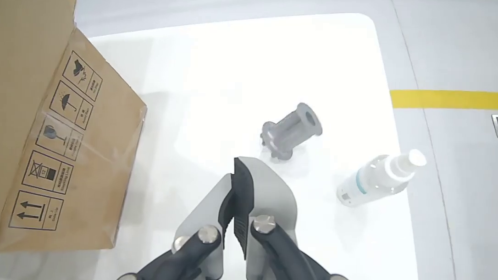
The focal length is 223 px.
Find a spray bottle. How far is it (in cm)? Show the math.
Pixel: (378, 180)
Edges: (374, 158), (387, 196)
Apparent size = sqrt((387 - 374)**2 + (196 - 158)**2) = 40 px
Real size ~ 3.8 cm
Depth = focal length * real size / apparent size = 223 * 3.8 / 40 = 21.2 cm
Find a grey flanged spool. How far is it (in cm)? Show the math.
Pixel: (292, 134)
Edges: (267, 148), (314, 112)
Apparent size = sqrt((314 - 267)**2 + (148 - 112)**2) = 59 px
Real size ~ 7.4 cm
Depth = focal length * real size / apparent size = 223 * 7.4 / 59 = 28.0 cm
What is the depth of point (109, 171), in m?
0.305
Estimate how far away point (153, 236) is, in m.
0.322
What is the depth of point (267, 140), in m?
0.295
